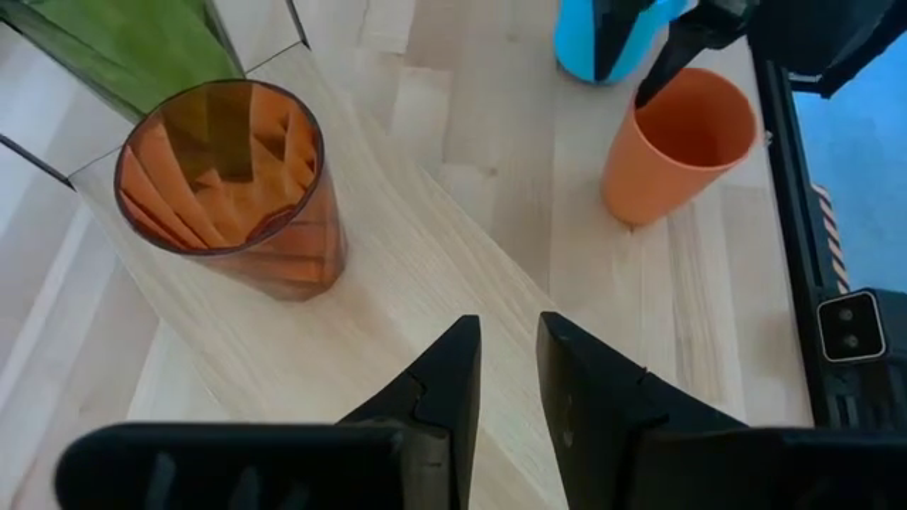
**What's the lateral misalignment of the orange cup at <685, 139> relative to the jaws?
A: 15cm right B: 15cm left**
A: 15cm right

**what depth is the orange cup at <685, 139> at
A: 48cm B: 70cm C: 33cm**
C: 33cm

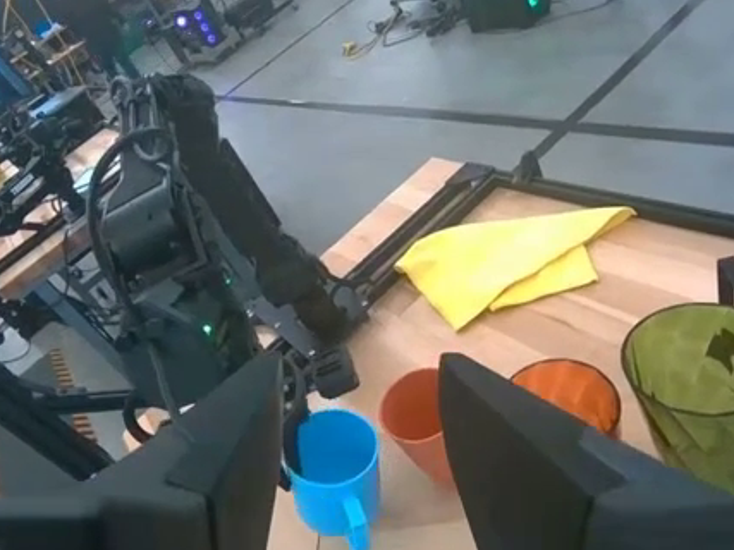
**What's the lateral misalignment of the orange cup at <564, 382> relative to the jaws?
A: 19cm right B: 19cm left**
A: 19cm right

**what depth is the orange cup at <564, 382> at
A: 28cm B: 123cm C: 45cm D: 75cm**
C: 45cm

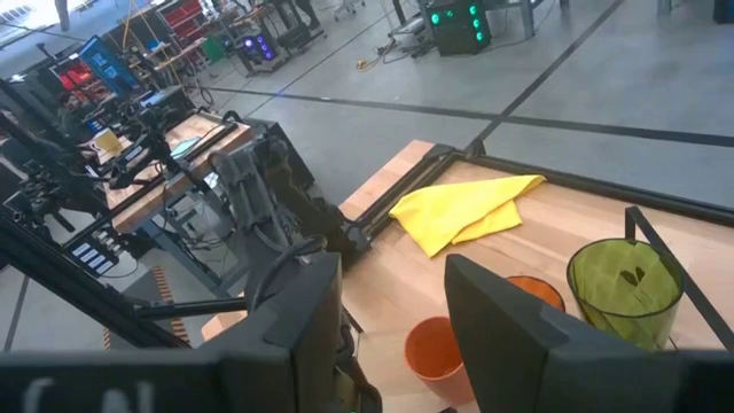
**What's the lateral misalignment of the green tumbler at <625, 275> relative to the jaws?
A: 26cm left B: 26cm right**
B: 26cm right

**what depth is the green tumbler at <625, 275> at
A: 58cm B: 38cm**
B: 38cm

